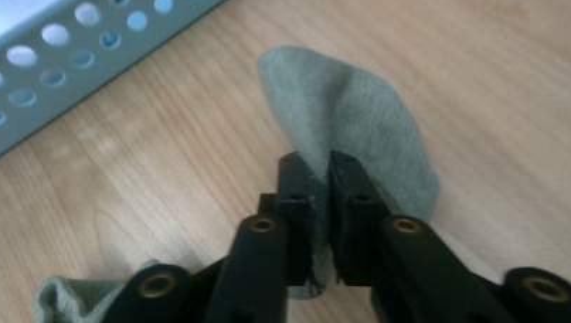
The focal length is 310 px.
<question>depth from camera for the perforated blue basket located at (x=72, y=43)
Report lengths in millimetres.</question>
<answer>Its depth is about 130 millimetres.</answer>
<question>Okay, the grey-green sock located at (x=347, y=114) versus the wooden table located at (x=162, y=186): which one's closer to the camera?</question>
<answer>The grey-green sock is nearer.</answer>
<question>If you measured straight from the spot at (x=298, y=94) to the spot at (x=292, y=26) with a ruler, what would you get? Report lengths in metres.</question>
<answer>Somewhere around 0.090 metres.</answer>
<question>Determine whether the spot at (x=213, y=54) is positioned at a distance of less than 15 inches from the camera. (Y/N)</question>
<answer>Y</answer>
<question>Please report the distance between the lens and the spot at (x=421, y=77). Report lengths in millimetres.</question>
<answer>About 150 millimetres from the camera.</answer>
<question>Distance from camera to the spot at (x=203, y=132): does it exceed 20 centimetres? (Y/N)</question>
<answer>N</answer>
